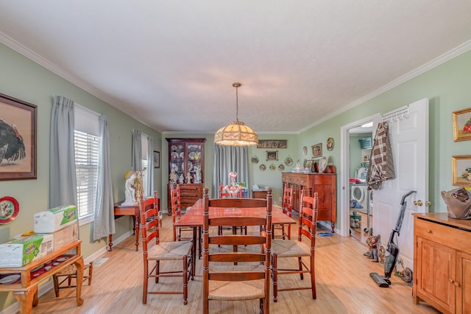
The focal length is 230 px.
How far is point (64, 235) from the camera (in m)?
2.143
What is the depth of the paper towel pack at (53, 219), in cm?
200.0
